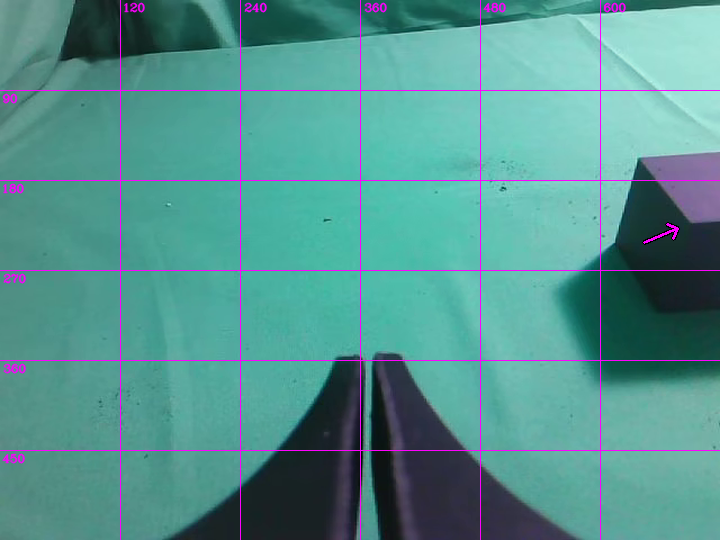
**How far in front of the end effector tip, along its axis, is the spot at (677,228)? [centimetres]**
16.1

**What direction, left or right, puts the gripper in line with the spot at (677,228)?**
right

